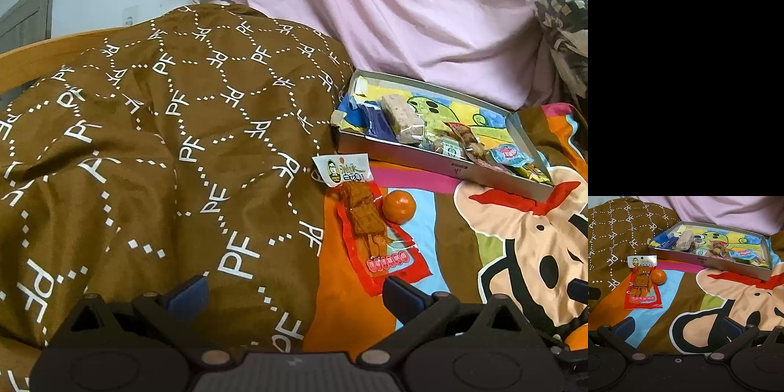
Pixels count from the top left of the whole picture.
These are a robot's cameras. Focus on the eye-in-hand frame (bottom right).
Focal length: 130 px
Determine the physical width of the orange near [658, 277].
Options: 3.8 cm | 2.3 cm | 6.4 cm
3.8 cm
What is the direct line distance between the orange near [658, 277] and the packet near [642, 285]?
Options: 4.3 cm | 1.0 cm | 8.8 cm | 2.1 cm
4.3 cm
